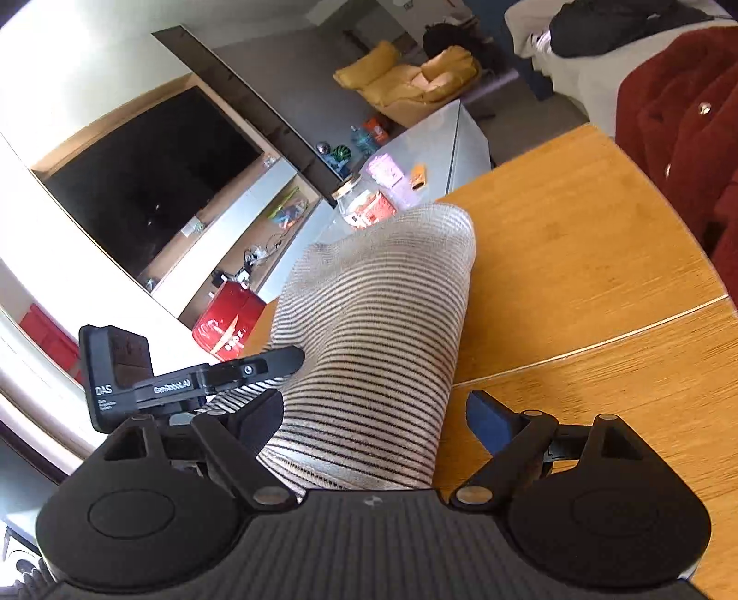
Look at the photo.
<question>Which is at a greater distance from the camera, point (x=98, y=211) or point (x=170, y=186)?
a: point (x=98, y=211)
b: point (x=170, y=186)</question>
<answer>b</answer>
<question>Which is at a greater distance from the camera, point (x=537, y=338) or point (x=118, y=254)?
a: point (x=118, y=254)
b: point (x=537, y=338)</question>
<answer>a</answer>
<question>Which is at a greater distance from the camera, point (x=298, y=199) or point (x=543, y=313)?
a: point (x=298, y=199)
b: point (x=543, y=313)</question>
<answer>a</answer>
<question>Estimate depth: point (x=290, y=537).
a: 0.03 m
b: 0.04 m</question>
<answer>b</answer>
